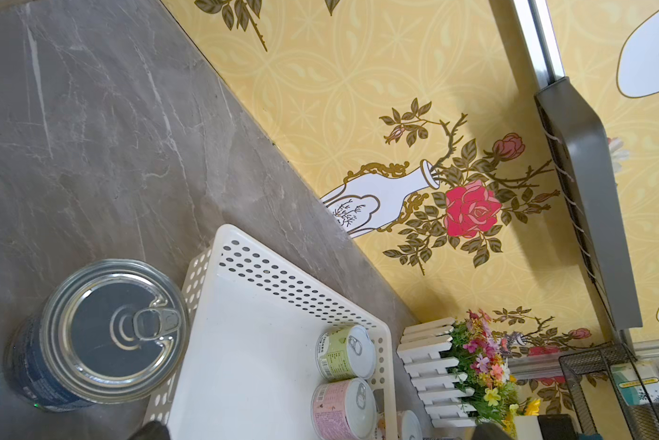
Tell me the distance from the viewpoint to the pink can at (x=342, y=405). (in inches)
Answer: 17.0
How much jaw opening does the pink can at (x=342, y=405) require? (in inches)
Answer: 3.7
